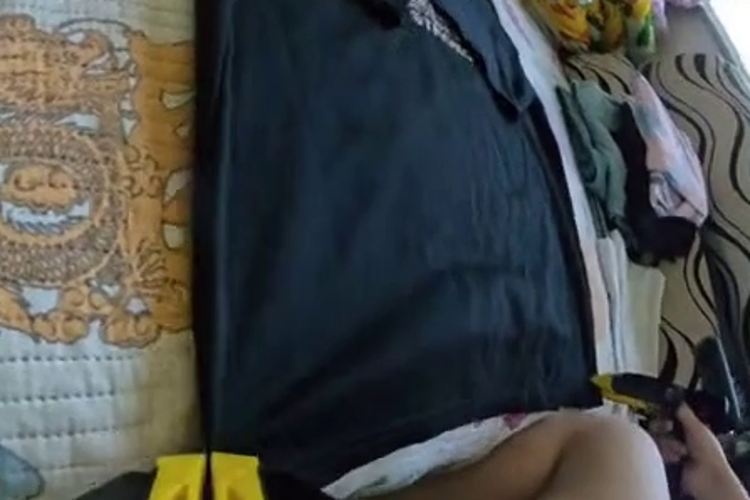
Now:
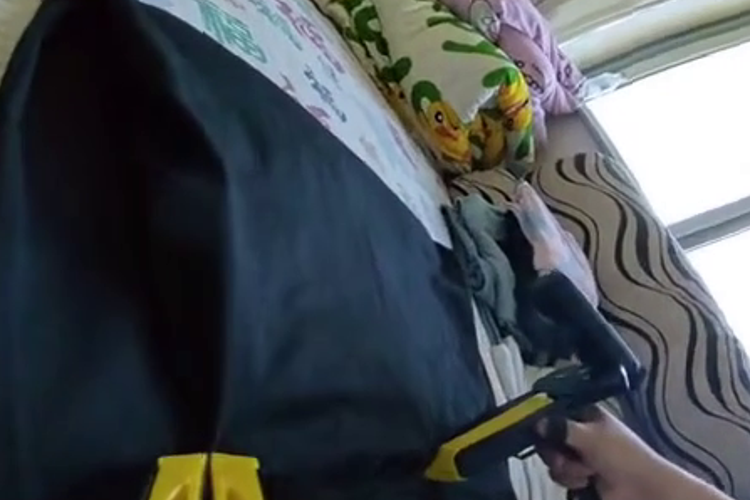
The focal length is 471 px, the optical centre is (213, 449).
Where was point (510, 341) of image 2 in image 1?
[617, 235]
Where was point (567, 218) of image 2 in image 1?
[684, 118]
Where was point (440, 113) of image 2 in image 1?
out of view
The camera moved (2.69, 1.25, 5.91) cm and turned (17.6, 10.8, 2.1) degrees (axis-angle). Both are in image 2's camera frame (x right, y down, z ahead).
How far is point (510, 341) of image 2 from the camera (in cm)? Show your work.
Match in image 1: (617, 235)
Lens distortion: too large to triangulate
Depth ≈ 72.6 cm
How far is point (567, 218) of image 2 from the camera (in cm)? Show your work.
Match in image 1: (684, 118)
Lens distortion: too large to triangulate
Depth ≈ 84.2 cm
